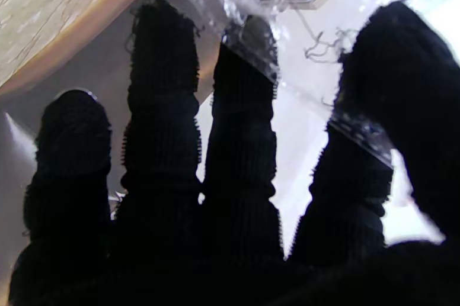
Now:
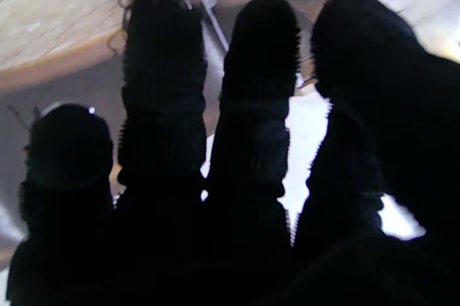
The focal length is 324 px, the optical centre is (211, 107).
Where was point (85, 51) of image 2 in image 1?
[93, 17]
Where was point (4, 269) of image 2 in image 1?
hidden
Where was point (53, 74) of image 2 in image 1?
[73, 50]
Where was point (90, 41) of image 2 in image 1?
[94, 4]
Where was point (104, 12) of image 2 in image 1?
out of view
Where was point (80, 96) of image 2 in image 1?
[105, 62]
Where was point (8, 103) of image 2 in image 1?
[46, 89]
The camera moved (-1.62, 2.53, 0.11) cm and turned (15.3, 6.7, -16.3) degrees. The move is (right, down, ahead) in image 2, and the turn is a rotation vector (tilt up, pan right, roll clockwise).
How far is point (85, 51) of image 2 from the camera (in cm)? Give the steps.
Match in image 1: (93, 17)
Lens distortion: small
Corrected for the turn = (93, 17) rotated by (-15.3, -6.7, 16.3) degrees = (74, 68)
Disparity in y = 68 - 51 = 17 px
Pixels from centre = 68 - 107 = -39 px
Depth = (focal length * move down - pixels from centre * move ahead) / disparity = (324 * 2.53 - (-39) * 0.11) / 17 = (819.72 - (-4.29)) / 17 = 824.01 / 17 = 48.5 cm
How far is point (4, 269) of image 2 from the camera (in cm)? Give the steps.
Match in image 1: hidden, so can't triangulate
Depth by eye ≈ 37.7 cm
